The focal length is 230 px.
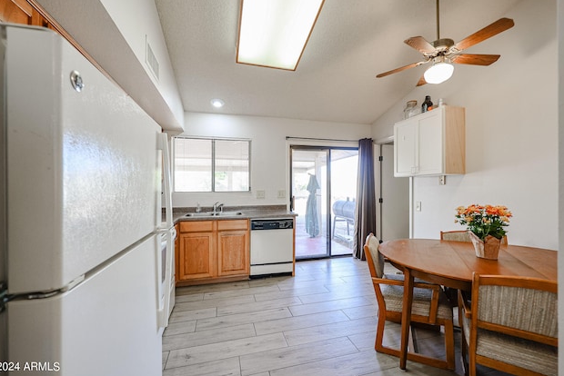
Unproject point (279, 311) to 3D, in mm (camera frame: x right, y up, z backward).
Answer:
(-21, -1285, -2376)

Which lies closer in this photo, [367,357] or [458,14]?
[367,357]

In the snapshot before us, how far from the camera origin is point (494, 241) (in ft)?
5.17

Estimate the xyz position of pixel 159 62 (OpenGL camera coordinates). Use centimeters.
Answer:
(-111, 114, -211)

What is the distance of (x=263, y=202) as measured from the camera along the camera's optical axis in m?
3.86

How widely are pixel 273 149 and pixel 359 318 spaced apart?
8.90 feet

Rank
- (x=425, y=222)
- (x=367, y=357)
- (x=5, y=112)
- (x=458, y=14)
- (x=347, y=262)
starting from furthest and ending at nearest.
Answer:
(x=347, y=262) → (x=425, y=222) → (x=458, y=14) → (x=367, y=357) → (x=5, y=112)

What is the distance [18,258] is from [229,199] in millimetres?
3311

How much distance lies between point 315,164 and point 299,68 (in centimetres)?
175

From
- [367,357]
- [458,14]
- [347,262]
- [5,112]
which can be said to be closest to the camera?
[5,112]

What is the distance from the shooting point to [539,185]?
2.01 m

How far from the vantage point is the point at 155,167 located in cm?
105

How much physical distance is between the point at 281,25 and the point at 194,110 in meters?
1.94

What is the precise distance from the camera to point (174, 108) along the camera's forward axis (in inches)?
108

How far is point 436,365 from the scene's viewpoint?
62.8 inches

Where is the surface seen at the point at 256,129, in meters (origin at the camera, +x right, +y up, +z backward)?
(-0.43, 0.98, -3.84)

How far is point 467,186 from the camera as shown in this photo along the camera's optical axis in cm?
266

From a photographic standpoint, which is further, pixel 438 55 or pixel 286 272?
pixel 286 272

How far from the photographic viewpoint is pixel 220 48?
2.52 metres

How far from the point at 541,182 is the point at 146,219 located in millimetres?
3055

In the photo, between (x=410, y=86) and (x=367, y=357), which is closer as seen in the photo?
(x=367, y=357)

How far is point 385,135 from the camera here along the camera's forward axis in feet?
12.9

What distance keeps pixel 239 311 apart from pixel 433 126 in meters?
3.03
